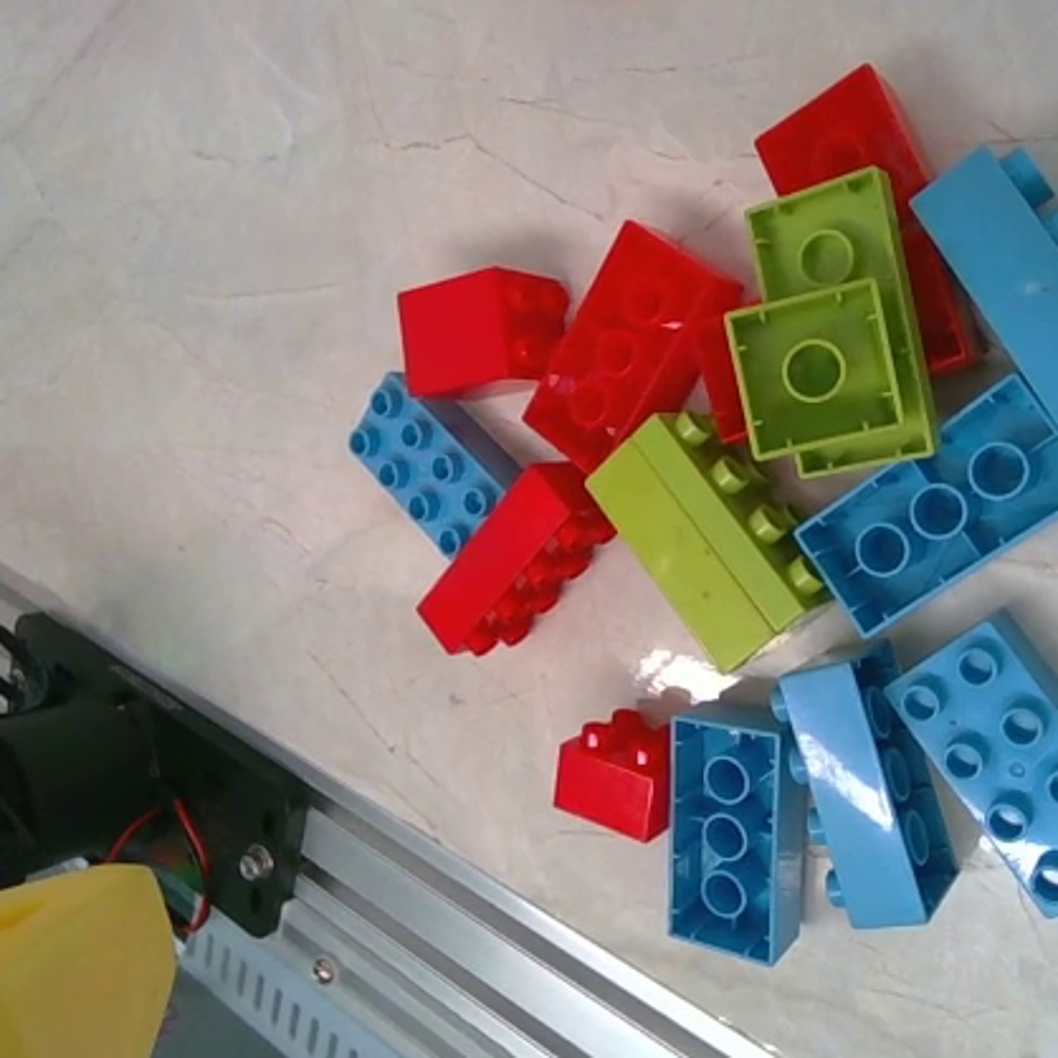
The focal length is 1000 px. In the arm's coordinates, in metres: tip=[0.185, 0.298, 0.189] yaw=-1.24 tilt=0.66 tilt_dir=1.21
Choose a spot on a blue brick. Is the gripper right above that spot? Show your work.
Blue brick: at (998, 722)
Where the gripper would land: (973, 655)
Gap right in the picture ≈ 0.007 m
Gap up in the picture ≈ -0.015 m
Picture right, in the arm's axes = (cos(yaw), sin(yaw)) = (cos(-1.24), sin(-1.24)) = (0.325, -0.946)
Picture up, in the arm's axes = (-sin(yaw), cos(yaw)) = (0.946, 0.325)
Move = gap right × picture right + gap up × picture up = 0.007 × (0.325, -0.946) + (-0.015) × (0.946, 0.325) = (-0.012, -0.011) m
New position = tip + move = (0.185, 0.298) + (-0.012, -0.011) = (0.173, 0.287) m
Distance to move = √((-0.012)² + (-0.011)²) = 0.016 m
Lined up (within 0.02 m)? 0.016 < 0.02, so yes
